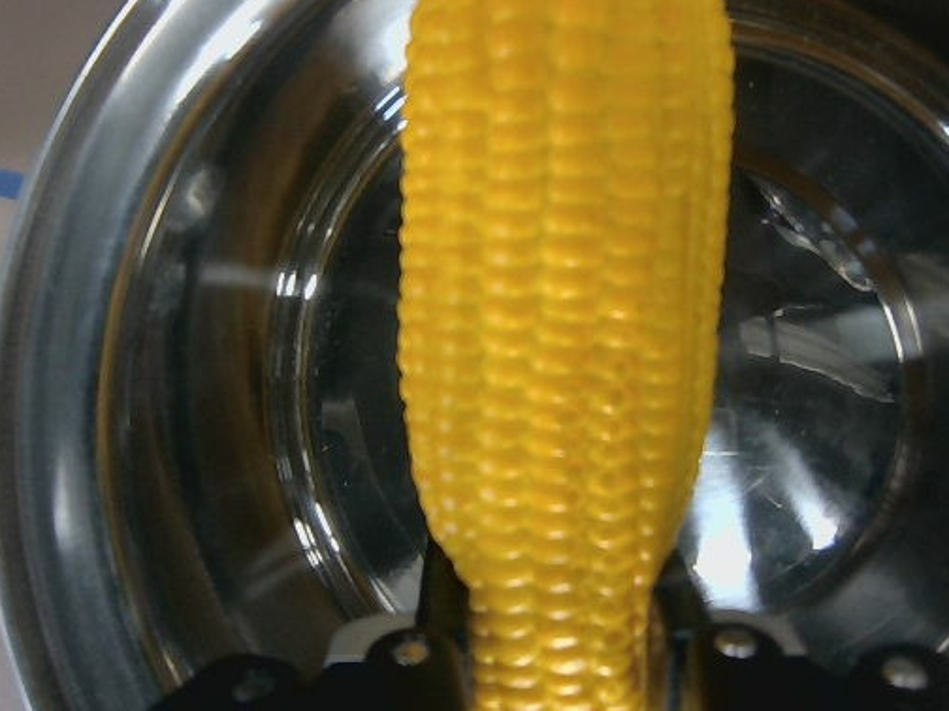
**What's the z-distance of the corn from the camera? (in centimetres)**
12.7 centimetres from the camera.

**My hand camera: how far up or down to the corn from my aim? (in centimetres)**
5.8 centimetres up.

